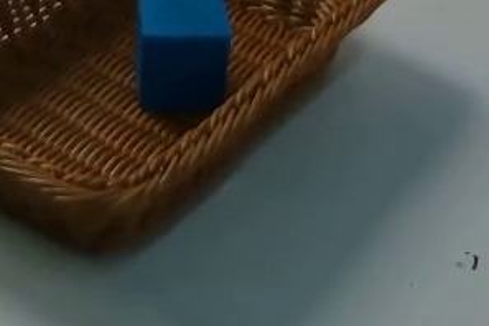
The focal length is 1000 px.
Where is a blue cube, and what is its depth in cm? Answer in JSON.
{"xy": [181, 22], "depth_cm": 55.8}
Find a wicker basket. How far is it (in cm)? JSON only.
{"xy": [2, 68], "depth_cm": 60.2}
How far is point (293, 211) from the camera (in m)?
0.556
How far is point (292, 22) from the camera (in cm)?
65.7
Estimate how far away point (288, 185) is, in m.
0.571
